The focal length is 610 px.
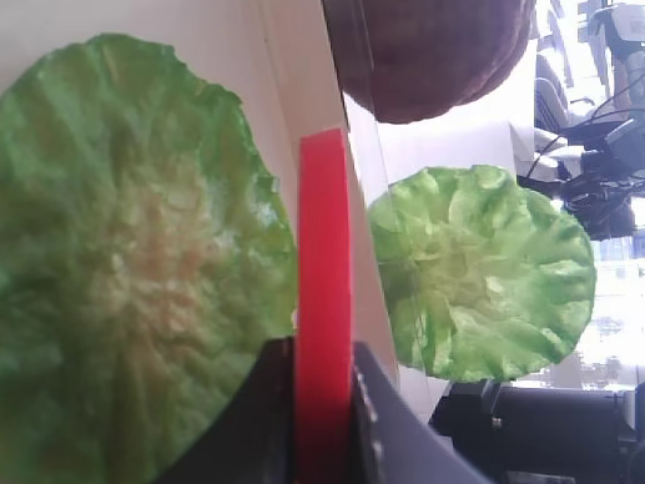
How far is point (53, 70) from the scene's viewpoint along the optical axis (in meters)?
0.128

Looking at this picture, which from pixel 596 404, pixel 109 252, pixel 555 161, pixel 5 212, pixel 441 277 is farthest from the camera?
pixel 555 161

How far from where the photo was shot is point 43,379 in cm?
12.4

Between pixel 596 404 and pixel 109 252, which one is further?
pixel 596 404

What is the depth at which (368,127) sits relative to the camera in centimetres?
26.3

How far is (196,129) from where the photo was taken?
0.167 meters

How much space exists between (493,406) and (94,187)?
0.410 metres

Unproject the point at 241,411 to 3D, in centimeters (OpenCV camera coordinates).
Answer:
(-1.2, 2.5, 8.9)

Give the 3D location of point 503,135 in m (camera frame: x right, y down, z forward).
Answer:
(0.186, -0.110, 0.632)

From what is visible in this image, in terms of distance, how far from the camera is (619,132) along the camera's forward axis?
1388mm

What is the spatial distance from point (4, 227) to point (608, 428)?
44.3 cm

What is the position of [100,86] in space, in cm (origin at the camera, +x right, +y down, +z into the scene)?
(-5.1, -3.6, 14.0)

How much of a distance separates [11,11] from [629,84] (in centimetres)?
150.9

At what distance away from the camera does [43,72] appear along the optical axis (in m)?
0.126

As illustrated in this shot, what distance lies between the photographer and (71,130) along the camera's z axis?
0.132 meters

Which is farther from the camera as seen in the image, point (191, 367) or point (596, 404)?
point (596, 404)

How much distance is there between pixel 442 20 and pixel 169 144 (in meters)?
0.130

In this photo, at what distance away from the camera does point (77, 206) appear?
13.3 centimetres

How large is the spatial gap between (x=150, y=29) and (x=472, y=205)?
171 millimetres

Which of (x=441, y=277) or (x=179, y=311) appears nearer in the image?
(x=179, y=311)

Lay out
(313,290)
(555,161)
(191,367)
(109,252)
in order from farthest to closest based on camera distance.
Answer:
(555,161)
(191,367)
(109,252)
(313,290)

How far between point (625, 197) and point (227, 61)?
141.5cm

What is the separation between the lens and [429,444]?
0.269 ft
